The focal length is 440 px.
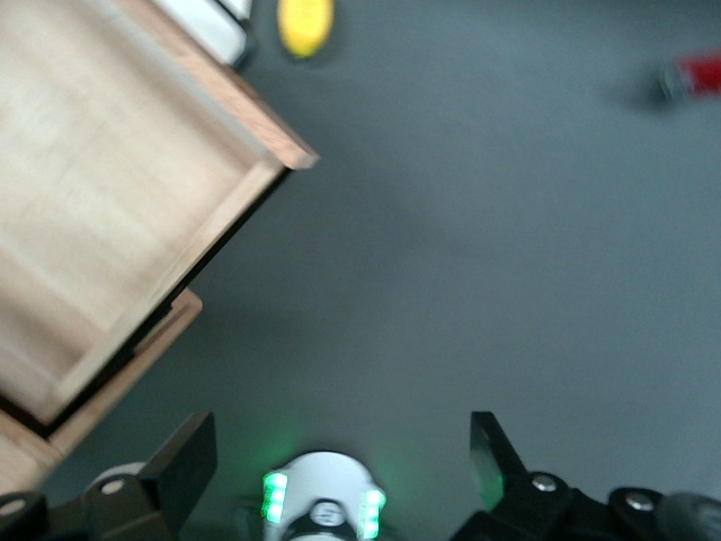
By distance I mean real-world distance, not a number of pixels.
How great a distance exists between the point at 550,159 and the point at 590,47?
140 mm

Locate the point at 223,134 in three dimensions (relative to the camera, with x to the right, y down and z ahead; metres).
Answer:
(-0.104, -0.100, 0.316)

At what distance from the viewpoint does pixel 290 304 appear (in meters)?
0.62

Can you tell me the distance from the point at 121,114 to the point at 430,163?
37.0 cm

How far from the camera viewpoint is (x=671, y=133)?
0.57m

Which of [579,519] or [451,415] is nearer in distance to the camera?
[579,519]

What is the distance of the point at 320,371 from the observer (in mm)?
652

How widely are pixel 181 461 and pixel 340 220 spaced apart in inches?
19.16

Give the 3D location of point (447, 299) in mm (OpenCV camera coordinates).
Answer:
(118, 40, 627)

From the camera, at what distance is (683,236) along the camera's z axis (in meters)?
0.61

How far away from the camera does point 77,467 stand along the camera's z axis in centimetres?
68.5

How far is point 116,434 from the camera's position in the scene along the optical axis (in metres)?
0.67

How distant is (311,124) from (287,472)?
0.53 meters

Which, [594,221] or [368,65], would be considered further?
[594,221]

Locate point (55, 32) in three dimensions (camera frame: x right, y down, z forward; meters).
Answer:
(-0.214, -0.165, 0.297)

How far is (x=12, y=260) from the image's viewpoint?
34.1cm

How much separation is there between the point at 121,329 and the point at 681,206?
2.277 ft

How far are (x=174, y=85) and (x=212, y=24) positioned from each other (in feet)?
0.88

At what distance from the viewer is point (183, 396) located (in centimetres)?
65.6

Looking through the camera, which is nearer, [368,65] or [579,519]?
[579,519]

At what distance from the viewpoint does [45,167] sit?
32.1 cm

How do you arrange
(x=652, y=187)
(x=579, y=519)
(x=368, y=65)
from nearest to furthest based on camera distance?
(x=579, y=519)
(x=368, y=65)
(x=652, y=187)

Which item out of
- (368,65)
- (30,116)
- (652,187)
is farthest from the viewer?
(652,187)
